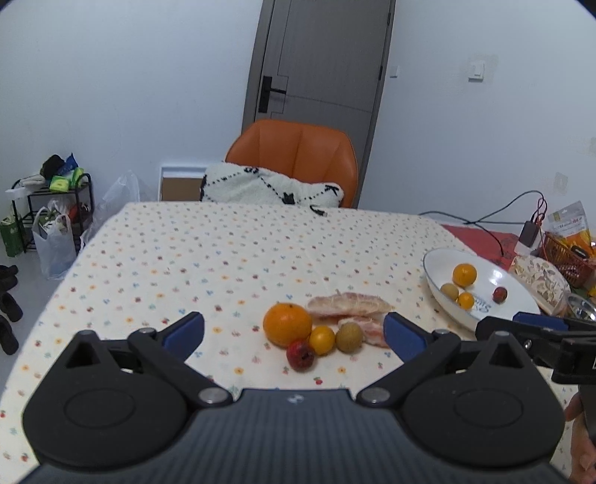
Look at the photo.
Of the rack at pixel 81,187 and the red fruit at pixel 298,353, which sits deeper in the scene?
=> the rack
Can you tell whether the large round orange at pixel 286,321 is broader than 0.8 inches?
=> yes
